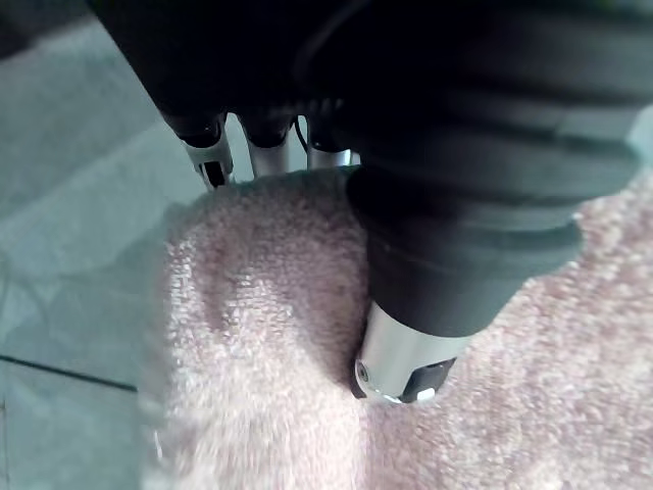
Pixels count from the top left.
Question: i need the depth for the point at (413,361)
Answer: About 7.0 cm.

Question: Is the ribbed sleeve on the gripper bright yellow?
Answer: No, the ribbed sleeve is black.

Question: From this vantage point, how far off is the point at (563,250)?
Answer: About 6.2 cm.

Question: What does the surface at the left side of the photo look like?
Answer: It is a smooth, pale grey-green surface with a thin dark line across part of it.

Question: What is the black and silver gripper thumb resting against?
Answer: It is resting against a fuzzy pink cloth.

Question: What's the z-distance of the point at (240,373) from the camera?
Answer: About 9.3 cm.

Question: Range to the towel at (255,336)?
Answer: About 8.8 cm.

